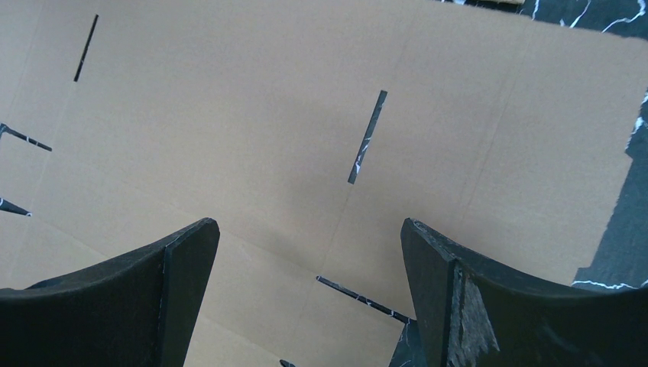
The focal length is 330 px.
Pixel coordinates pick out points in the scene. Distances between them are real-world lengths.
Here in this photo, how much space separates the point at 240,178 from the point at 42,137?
20.1cm

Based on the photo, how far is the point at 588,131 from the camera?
0.168m

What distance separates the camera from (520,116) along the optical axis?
178 millimetres

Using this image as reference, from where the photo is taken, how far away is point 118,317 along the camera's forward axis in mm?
77

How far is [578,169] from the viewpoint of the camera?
16.8 centimetres

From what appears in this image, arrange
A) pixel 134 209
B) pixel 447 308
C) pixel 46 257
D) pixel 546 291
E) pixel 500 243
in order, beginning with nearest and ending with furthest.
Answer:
pixel 546 291 < pixel 447 308 < pixel 500 243 < pixel 134 209 < pixel 46 257

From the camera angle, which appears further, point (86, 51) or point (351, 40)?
point (86, 51)

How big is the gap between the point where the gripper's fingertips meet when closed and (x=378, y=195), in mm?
63

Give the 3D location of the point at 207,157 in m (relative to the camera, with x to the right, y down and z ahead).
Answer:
(-0.083, -0.021, 0.233)

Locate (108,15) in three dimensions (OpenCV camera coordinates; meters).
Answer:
(-0.180, -0.143, 0.273)

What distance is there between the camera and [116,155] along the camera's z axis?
0.847 ft

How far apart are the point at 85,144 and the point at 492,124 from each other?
11.88 inches

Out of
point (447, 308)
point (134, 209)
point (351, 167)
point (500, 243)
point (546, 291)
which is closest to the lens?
point (546, 291)

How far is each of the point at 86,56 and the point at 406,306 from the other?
318 mm

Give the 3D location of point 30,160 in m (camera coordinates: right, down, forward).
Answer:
(-0.258, -0.024, 0.287)

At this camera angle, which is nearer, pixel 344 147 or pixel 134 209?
pixel 344 147

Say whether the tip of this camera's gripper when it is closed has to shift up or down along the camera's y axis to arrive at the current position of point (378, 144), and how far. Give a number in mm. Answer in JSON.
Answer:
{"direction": "up", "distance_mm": 43}

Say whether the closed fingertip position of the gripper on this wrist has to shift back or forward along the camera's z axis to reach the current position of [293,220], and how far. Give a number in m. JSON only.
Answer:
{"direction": "forward", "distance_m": 0.062}

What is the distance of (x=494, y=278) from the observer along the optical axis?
78 mm

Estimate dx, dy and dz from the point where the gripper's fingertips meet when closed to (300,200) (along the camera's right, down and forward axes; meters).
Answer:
(-0.007, -0.009, 0.062)

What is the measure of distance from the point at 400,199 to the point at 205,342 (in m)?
0.161

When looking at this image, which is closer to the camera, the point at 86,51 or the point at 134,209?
the point at 134,209

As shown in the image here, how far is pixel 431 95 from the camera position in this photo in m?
0.193

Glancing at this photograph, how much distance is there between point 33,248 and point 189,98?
0.191 m

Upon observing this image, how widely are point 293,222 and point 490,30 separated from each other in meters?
0.161

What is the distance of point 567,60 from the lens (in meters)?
0.174

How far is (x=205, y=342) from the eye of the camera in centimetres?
22.3
